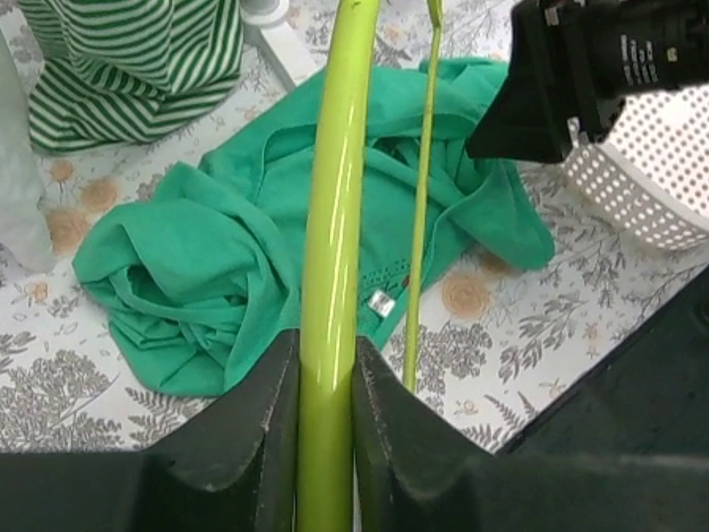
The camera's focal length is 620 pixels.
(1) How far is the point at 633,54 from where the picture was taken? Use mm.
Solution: 350 mm.
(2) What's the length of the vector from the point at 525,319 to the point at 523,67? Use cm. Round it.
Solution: 22 cm.
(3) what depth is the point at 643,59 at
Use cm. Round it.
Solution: 35 cm.
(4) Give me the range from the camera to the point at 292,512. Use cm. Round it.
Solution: 10 cm.
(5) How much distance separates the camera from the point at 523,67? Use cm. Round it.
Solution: 38 cm.
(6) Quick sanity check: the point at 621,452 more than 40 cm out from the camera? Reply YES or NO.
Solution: YES.
